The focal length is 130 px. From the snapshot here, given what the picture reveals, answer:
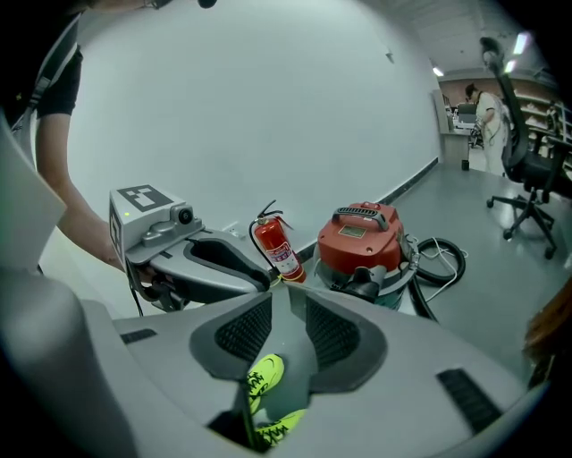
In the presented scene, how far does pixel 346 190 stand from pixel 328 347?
0.857m

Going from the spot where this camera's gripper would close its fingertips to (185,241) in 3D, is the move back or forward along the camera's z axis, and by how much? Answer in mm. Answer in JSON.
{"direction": "forward", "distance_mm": 20}

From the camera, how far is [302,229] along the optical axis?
78.6cm

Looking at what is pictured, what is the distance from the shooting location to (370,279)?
0.761 ft

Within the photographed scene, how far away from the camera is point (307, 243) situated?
0.834 m

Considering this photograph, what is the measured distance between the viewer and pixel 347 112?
60.7 centimetres

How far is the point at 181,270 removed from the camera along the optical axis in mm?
89

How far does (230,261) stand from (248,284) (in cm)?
6.4

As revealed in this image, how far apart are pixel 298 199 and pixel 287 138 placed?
31.2 cm

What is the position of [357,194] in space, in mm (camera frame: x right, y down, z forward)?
(491, -219, 831)

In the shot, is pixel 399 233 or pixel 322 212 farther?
pixel 322 212

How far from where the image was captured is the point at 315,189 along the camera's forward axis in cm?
72.1

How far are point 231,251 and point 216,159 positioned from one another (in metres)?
0.553

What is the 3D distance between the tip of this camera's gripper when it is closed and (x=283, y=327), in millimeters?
628

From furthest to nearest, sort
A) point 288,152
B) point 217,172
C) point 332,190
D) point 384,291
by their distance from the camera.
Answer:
point 332,190
point 288,152
point 217,172
point 384,291

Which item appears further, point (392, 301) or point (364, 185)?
point (364, 185)

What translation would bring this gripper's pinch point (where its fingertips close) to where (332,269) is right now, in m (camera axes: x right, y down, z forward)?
(0.125, 0.055, 0.215)

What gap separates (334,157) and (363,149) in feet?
0.816

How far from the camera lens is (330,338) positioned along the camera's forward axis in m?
0.074

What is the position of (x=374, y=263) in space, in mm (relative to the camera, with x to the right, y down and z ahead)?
(184, 76, 244)

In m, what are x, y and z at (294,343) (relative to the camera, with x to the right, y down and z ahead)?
(0.040, 0.514, 0.480)

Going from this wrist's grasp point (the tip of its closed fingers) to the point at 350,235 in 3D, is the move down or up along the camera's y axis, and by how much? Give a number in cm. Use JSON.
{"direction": "up", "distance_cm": 3.2}

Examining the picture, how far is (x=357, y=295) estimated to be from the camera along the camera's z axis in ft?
0.731

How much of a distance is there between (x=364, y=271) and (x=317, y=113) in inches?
29.98

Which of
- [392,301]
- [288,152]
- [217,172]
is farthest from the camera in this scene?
[288,152]

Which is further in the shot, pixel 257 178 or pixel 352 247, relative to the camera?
pixel 257 178

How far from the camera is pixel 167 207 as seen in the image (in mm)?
124
